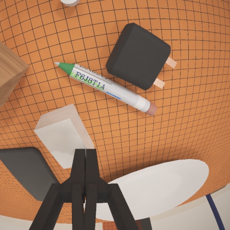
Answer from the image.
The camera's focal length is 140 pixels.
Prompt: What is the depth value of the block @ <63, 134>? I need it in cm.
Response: 12.4 cm

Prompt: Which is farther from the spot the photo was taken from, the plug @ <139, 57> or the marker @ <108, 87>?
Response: the marker

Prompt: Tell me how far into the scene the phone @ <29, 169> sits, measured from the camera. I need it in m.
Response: 0.174 m

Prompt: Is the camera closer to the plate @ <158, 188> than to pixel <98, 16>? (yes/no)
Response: no

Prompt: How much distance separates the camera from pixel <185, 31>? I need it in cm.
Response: 11.4 cm

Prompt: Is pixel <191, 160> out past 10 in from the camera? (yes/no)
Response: no

